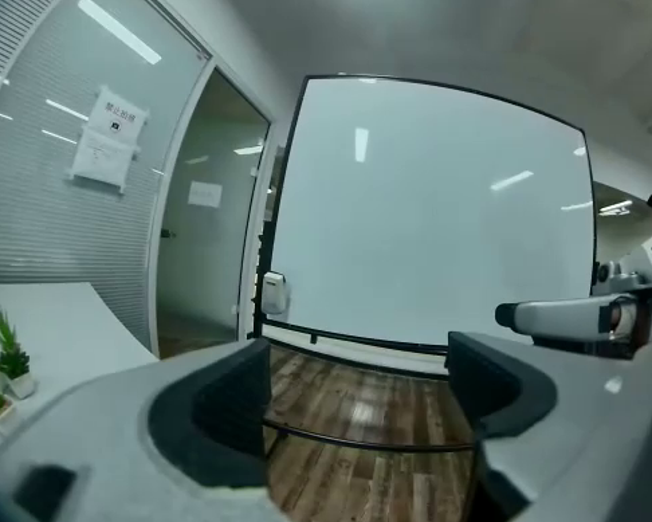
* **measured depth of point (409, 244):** 0.53 metres
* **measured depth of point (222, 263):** 1.84 metres
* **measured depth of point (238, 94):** 1.39 metres
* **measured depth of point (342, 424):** 1.09 metres
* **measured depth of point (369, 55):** 1.34 metres
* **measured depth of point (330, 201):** 0.58 metres
